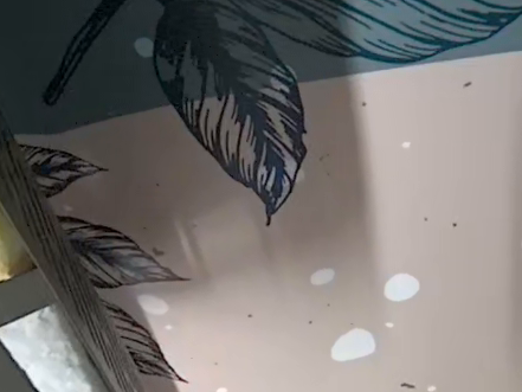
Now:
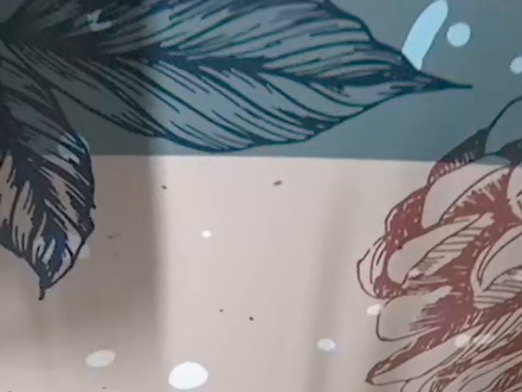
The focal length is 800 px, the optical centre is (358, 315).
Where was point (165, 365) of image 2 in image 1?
[380, 278]
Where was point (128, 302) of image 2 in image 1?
[342, 220]
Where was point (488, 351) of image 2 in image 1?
out of view
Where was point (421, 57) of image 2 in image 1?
out of view
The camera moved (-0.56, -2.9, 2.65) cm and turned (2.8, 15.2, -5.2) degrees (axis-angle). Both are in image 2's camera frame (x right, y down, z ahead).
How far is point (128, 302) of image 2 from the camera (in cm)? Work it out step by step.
In image 1: (342, 220)
Lens distortion: small, but non-square pixels can throw off triangulation
Estimated depth ≈ 41.4 cm
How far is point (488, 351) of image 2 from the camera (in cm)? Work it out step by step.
In image 1: out of view, so can't triangulate
Estimated depth ≈ 49.1 cm
